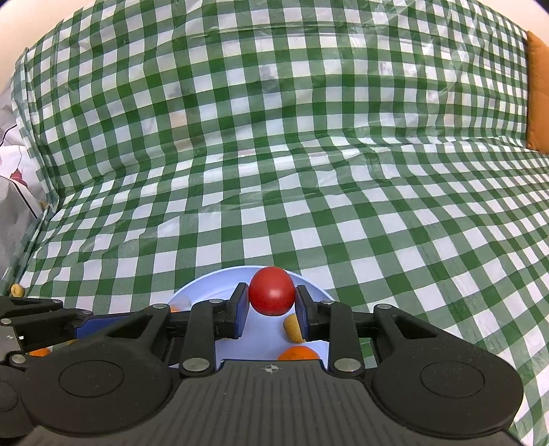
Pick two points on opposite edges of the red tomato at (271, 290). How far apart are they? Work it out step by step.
True size ≈ 2.9 cm
Edge pixels: (271, 266), (271, 316)
Size in pixels = 316 - 266 = 50 px
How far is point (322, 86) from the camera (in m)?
0.432
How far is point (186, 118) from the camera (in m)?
0.438
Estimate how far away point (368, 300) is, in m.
0.254
